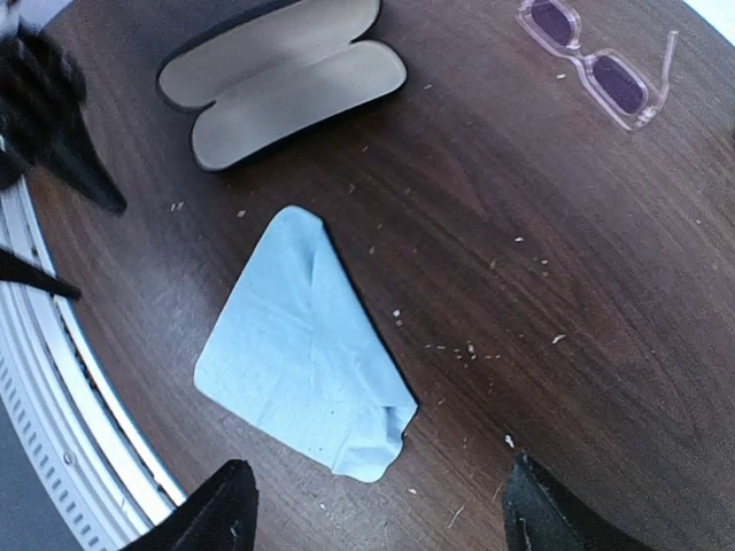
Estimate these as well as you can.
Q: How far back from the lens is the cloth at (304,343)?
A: Approximately 228 mm.
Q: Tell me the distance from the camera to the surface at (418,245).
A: 237 mm from the camera.
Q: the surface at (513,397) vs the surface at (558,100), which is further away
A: The surface at (558,100) is further.
